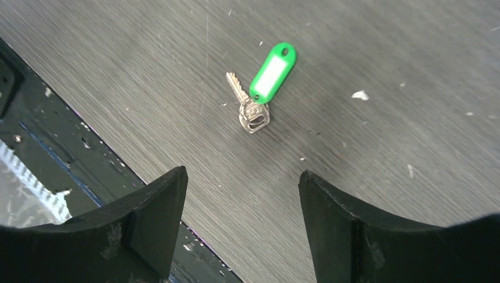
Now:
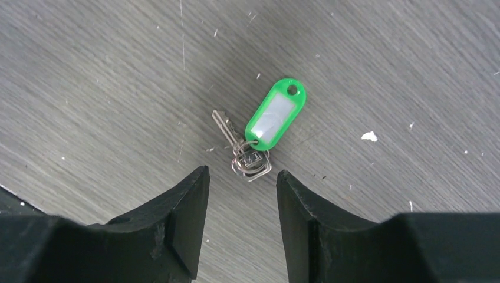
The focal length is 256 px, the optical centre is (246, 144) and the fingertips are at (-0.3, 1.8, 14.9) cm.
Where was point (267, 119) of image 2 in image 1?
[266, 78]
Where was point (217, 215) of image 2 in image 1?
[228, 163]
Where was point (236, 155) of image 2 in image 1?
[242, 110]
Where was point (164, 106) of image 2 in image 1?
[192, 69]
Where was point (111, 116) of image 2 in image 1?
[158, 78]
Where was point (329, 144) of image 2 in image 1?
[321, 102]
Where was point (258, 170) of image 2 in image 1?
[259, 122]
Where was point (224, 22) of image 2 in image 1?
[236, 3]
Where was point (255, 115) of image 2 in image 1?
[257, 76]
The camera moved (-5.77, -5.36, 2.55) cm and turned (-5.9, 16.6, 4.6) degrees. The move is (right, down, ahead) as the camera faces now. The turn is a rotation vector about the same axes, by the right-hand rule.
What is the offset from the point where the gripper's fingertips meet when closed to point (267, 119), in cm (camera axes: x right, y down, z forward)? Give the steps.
Same point in image 1: (266, 78)
Lens distortion: small
With the camera's turn undone = (266, 78) rotated by (5.9, -16.6, -4.6) degrees = (184, 49)
Parallax in x = 184 - 267 = -83 px
Pixels from centre = 184 - 246 = -62 px
Depth = (focal length * move right - pixels from centre * move ahead) / parallax = (256 * (-5.77) - (-62) * 2.55) / (-83) = (-1477.12 - (-158.1)) / (-83) = -1319.02 / (-83) = 15.9 cm
Right of the camera = (x - centre x) * depth / focal length = (267 - 246) * 15.9 / 256 = 1.3 cm
Down from the camera = (y - centre y) * depth / focal length = (119 - 144) * 15.9 / 256 = -1.6 cm
From the fingertips = (right, down, depth) - fingertips = (1.3, -1.6, 15.9) - (-0.3, 1.8, 14.9) = (1.6, -3.4, 1.0) cm
Would the fingertips close on that exact spot? no
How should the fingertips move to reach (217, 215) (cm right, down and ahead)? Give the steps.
Same point in image 1: (228, 163)
Lens distortion: small
With the camera's turn undone = (228, 163) rotated by (5.9, -16.6, -4.6) degrees = (150, 141)
Parallax in y = 141 - 215 = -74 px
Pixels from centre = 141 - 144 = -3 px
Depth = (focal length * move down - pixels from centre * move ahead) / parallax = (256 * (-5.36) - (-3) * 2.55) / (-74) = (-1372.16 - (-7.65)) / (-74) = -1364.51 / (-74) = 18.4 cm
Right of the camera = (x - centre x) * depth / focal length = (217 - 246) * 18.4 / 256 = -2.1 cm
Down from the camera = (y - centre y) * depth / focal length = (215 - 144) * 18.4 / 256 = 5.1 cm
From the fingertips = (right, down, depth) - fingertips = (-2.1, 5.1, 18.4) - (-0.3, 1.8, 14.9) = (-1.8, 3.3, 3.5) cm
Would the fingertips close on that exact spot? no
